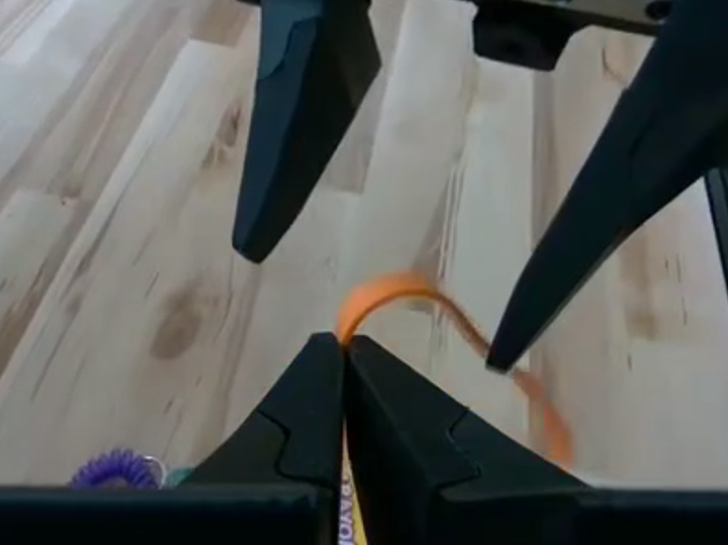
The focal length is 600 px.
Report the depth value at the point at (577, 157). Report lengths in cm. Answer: 35.8 centimeters
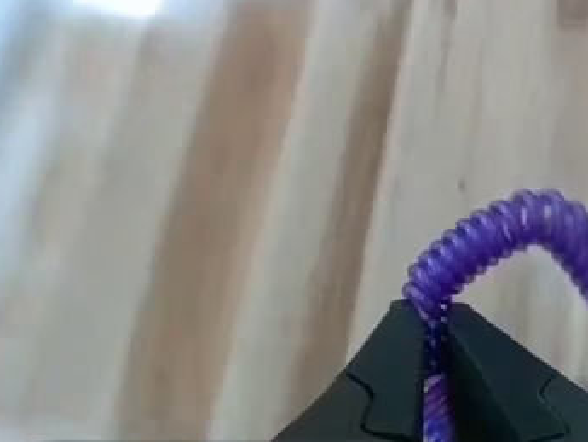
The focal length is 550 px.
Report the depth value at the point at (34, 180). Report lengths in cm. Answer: 26.1 centimeters
